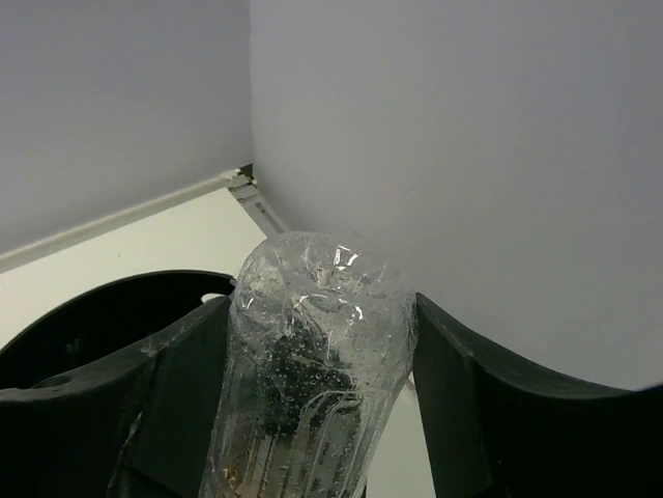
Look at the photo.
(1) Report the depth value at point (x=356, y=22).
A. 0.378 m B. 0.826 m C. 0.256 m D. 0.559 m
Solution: A
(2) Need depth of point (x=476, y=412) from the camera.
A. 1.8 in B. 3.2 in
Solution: B
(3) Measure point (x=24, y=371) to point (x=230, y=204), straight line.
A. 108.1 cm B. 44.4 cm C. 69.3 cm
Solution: B
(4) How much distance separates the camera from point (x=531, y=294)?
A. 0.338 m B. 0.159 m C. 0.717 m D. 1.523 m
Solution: A
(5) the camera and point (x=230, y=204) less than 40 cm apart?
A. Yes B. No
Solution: B
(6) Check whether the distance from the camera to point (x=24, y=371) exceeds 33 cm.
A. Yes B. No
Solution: B
